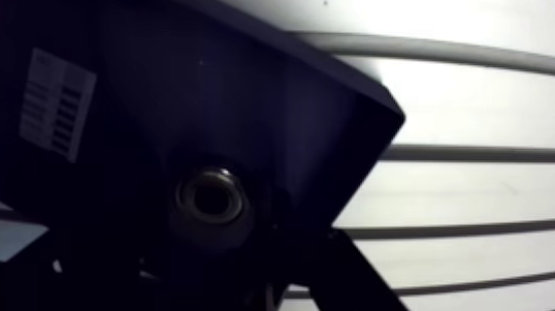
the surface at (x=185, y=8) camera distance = 146 mm
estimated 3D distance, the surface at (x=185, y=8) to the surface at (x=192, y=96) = 37 mm
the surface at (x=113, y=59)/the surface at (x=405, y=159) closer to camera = the surface at (x=113, y=59)
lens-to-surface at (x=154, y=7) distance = 145 mm
